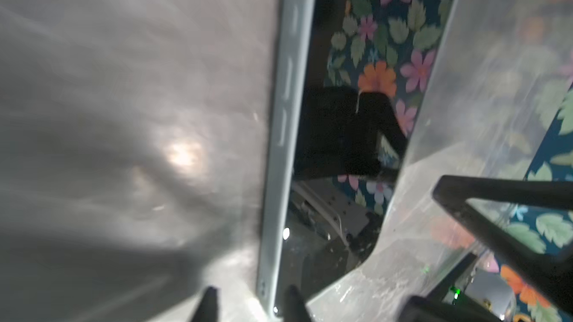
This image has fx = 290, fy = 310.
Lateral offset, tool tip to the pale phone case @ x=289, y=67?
right: 0.4 inches
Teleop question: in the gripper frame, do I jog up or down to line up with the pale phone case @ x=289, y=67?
up
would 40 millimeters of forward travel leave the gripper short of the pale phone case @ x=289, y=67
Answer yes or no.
no
